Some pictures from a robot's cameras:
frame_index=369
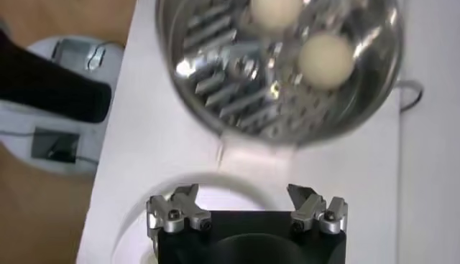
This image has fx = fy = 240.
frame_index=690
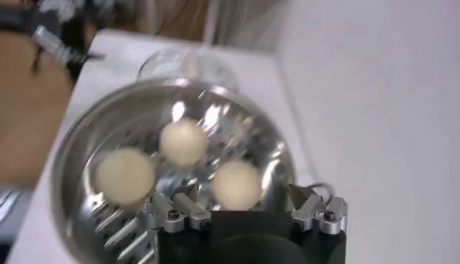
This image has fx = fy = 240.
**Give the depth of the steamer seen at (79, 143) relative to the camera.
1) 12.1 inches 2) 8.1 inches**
1

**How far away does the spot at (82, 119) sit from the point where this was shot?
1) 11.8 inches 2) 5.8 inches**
1

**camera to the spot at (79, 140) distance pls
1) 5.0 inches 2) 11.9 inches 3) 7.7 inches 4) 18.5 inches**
2

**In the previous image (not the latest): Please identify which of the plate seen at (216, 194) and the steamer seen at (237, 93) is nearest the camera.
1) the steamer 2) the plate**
1

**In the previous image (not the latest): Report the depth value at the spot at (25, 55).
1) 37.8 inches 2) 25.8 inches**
2

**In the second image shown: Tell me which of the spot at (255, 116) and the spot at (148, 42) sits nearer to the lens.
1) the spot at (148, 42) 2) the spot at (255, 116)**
2

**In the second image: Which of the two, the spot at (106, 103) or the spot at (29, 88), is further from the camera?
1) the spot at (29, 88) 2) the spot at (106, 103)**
1

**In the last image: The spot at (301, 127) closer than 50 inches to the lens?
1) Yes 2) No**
1

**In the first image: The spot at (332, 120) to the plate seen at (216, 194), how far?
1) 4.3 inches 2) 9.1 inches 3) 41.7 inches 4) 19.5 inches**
2

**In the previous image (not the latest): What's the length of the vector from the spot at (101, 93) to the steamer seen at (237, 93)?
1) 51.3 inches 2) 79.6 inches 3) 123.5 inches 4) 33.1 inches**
4

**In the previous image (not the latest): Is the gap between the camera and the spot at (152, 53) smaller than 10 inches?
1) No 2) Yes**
1

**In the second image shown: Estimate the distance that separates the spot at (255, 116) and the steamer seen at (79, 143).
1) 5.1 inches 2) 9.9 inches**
2

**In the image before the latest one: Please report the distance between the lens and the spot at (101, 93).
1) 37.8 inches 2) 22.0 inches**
1

